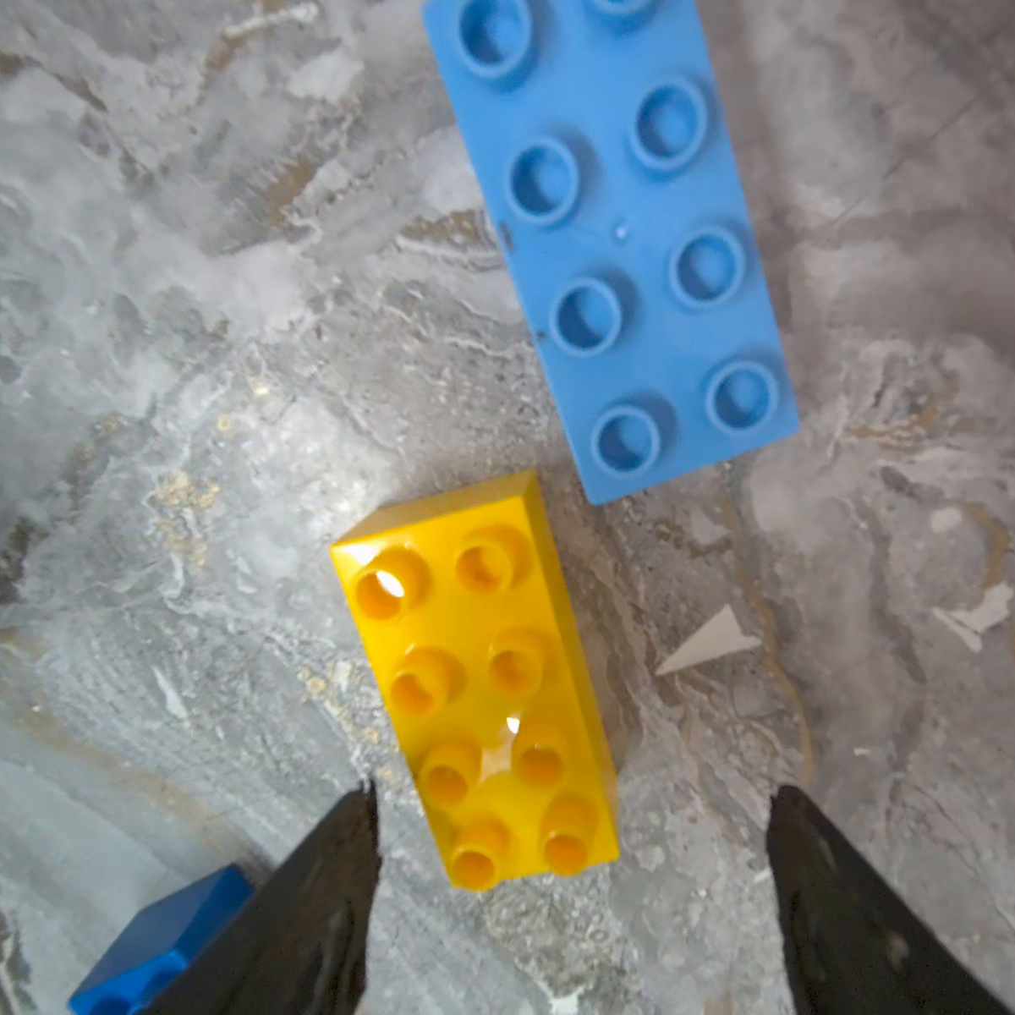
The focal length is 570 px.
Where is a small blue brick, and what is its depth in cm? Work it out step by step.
Location: (577, 82)
Edge pixels: (504, 255), (737, 175)
Size in pixels = √((737 - 504)² + (255 - 175)²) = 246 px
Actual size ≈ 3.2 cm
Depth = focal length · actual size / size in pixels = 570 · 3.2 / 246 = 7.4 cm
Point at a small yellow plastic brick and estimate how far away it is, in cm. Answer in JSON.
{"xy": [447, 565], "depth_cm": 8.9}
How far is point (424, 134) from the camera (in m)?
0.09
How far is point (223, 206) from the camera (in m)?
0.10
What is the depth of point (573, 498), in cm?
10.6
